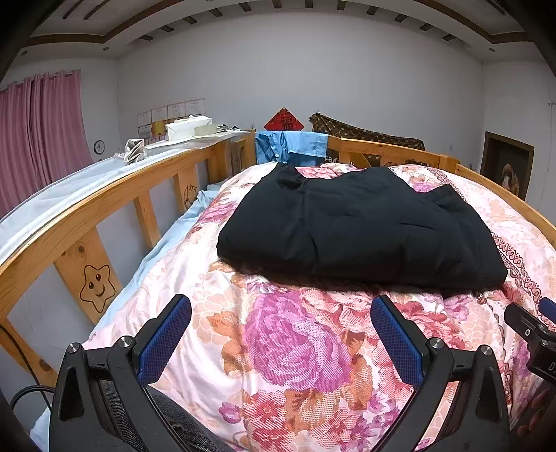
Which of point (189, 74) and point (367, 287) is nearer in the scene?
point (367, 287)

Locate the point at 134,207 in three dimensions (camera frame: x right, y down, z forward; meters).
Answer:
(-0.350, -0.068, 0.416)

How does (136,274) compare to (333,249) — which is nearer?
(333,249)

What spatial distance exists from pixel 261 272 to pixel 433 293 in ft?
0.887

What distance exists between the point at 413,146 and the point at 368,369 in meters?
2.627

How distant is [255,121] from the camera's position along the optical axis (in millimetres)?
2125

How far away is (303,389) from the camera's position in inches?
6.08

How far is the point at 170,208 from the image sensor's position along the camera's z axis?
0.575 metres

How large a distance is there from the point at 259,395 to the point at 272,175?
334 millimetres

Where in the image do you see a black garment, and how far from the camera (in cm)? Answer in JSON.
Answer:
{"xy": [361, 226], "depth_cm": 26.5}

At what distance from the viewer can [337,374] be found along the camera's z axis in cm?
16.9

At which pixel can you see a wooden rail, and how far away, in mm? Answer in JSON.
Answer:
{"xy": [104, 205], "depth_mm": 310}

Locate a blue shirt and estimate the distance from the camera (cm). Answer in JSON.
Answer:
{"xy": [292, 148], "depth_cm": 113.8}

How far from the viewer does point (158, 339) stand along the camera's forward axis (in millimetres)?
70

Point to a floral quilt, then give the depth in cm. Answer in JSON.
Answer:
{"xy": [292, 348], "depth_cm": 19.4}

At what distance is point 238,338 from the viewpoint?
7.81 inches

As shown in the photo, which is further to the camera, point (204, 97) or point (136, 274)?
point (204, 97)

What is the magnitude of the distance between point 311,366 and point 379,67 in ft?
8.985

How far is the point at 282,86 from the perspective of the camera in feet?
6.260

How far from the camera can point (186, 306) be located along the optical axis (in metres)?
0.102

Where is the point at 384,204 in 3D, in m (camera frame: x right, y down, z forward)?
(0.154, -0.047, 0.287)

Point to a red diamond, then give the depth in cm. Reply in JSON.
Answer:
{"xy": [284, 120], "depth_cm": 209.6}

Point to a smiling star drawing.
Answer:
(97, 287)
